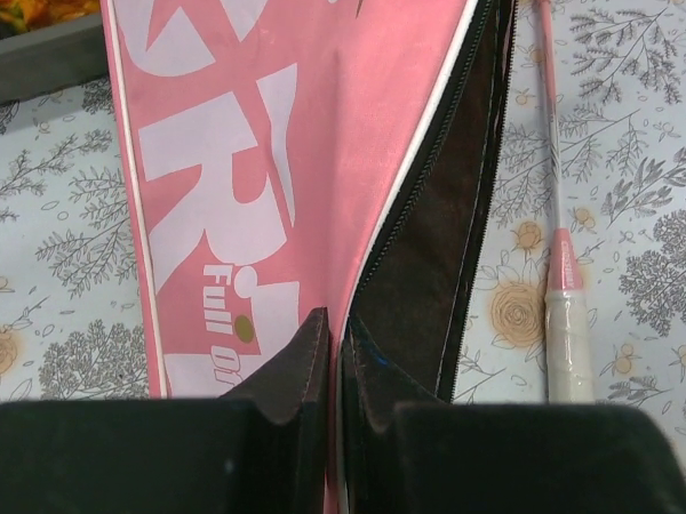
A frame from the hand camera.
Query: I need to know if the surface at (677, 369) is closer than 69 cm to the camera. (yes/no)
Result: yes
Query: I need the actual distance from the surface at (662, 278) to the surface at (348, 274), not the on-screen one. In cm, please. Round it.
Result: 30 cm
Query: Depth estimate for the surface at (662, 278), please. In cm, please. Round it.
Result: It's 31 cm away.
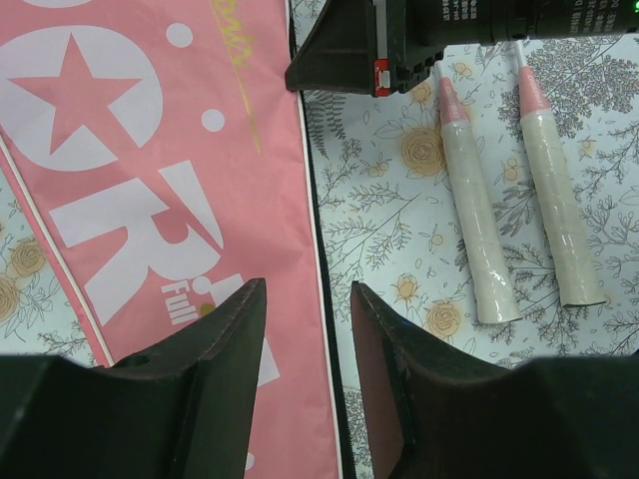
Query: I need to know if the surface at (538, 265) is closer than 10 cm to the camera. (yes/no)
Result: no
Query: I need the actual distance from the surface at (59, 188) to the surface at (263, 50), not the on-screen one. In cm, please. Round it.
Result: 17 cm
Query: Depth estimate for the surface at (405, 292), please. In cm, please. Round it.
Result: It's 31 cm away.
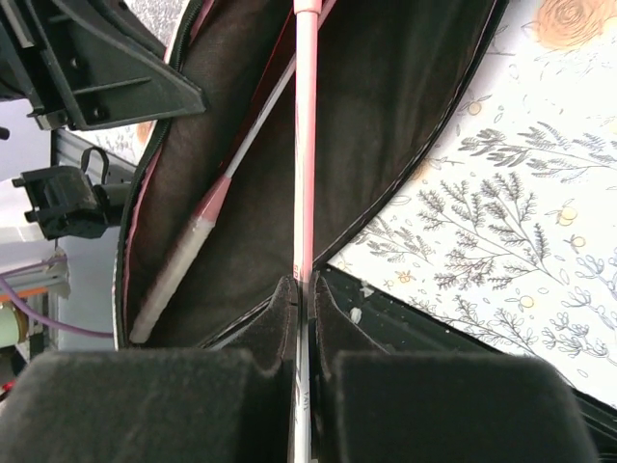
Query: I need to know if the surface at (483, 182) is closer than 39 cm to the camera. (yes/no)
Result: yes
Query: I need the actual distance from the surface at (483, 182) to the surface at (183, 33), not the on-screen one. In cm, please. Round it.
Result: 23 cm
Query: Depth estimate for the surface at (183, 33), please. In cm, please. Round it.
Result: It's 21 cm away.
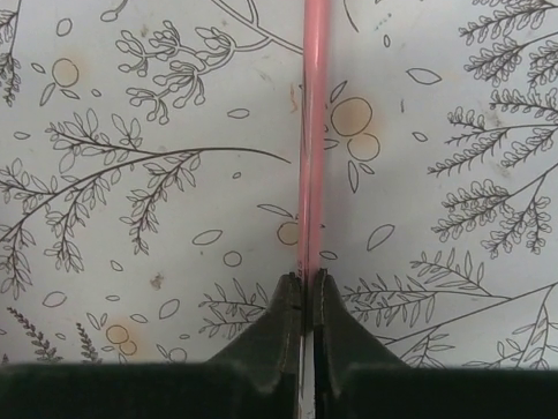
Query: I need to know if the surface at (541, 358) is closer than 20 cm to the camera. (yes/no)
Result: yes
Query: I need the actual distance from the surface at (196, 327) to the surface at (104, 32), not the on-screen one. In cm, please. Round it.
Result: 10 cm
Query: Depth estimate for the surface at (331, 242), please. In cm, please. Round it.
Result: It's 15 cm away.
